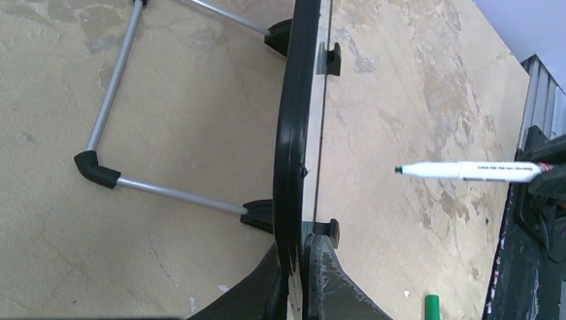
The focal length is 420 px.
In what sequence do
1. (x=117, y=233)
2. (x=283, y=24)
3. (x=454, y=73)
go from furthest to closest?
(x=454, y=73) > (x=283, y=24) > (x=117, y=233)

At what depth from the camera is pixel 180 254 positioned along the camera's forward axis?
255 mm

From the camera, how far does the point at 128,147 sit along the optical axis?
0.264m

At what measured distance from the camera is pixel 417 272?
1.169 feet

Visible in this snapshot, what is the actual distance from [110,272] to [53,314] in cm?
3.1

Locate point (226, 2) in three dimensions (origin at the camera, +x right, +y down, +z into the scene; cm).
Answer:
(-4.5, -13.0, 35.5)

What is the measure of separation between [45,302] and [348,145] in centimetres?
24.7

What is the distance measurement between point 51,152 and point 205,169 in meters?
0.087

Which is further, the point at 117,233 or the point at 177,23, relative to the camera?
the point at 177,23

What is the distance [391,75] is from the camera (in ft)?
1.467

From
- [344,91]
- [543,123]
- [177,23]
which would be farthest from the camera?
[543,123]

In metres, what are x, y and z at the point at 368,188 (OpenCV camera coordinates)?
(0.076, 0.025, 0.362)

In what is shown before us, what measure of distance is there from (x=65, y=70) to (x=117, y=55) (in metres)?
0.034

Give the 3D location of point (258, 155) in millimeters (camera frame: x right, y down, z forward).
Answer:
(-17, -3, 314)

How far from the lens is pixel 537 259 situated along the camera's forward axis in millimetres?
462

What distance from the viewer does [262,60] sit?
351 mm

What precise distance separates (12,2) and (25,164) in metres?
0.101

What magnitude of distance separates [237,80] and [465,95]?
1.102 feet

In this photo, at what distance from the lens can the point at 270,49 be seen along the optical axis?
361mm

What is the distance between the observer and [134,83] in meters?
0.282

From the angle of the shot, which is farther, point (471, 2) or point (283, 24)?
point (471, 2)

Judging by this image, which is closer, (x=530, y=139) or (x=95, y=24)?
(x=95, y=24)

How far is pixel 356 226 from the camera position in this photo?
0.339 m
